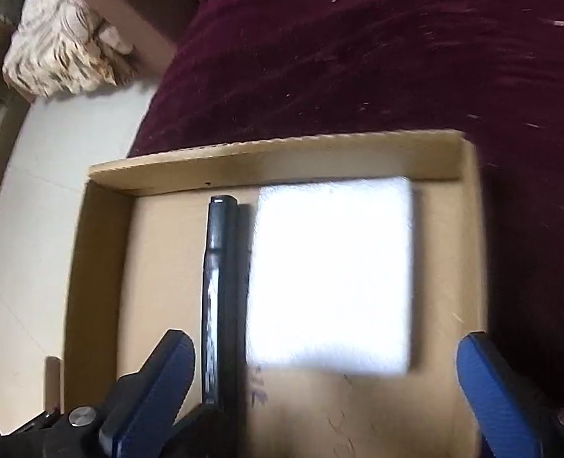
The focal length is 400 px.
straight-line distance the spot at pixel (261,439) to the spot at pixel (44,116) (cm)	269.0
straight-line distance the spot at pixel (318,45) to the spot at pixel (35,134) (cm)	264.5
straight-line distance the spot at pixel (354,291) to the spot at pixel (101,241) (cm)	15.7
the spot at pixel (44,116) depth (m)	2.191
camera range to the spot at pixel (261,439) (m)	0.169
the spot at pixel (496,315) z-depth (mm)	143
